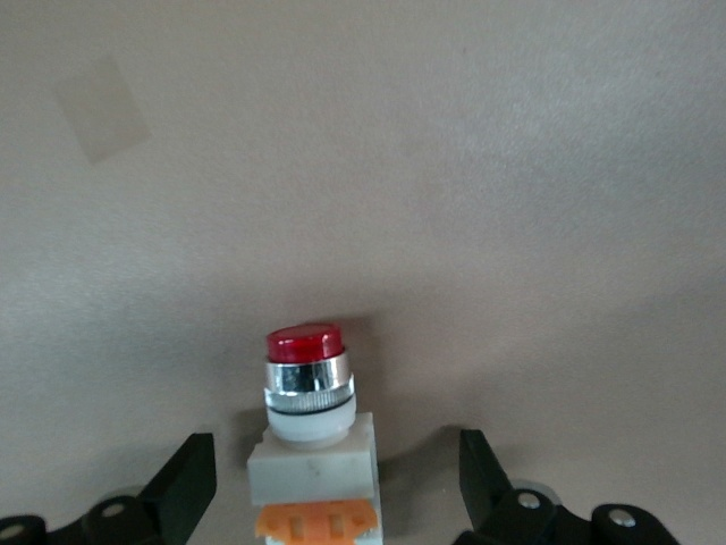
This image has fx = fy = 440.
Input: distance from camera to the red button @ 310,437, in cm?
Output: 13.6
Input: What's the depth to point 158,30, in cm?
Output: 14.1
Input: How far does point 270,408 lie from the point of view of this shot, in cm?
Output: 13.6
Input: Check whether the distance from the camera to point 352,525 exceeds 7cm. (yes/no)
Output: Yes.
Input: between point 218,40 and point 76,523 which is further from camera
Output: point 218,40
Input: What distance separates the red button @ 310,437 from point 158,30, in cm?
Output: 13.9
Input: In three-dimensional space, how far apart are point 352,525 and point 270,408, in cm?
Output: 4.2
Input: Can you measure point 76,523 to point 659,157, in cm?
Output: 19.7
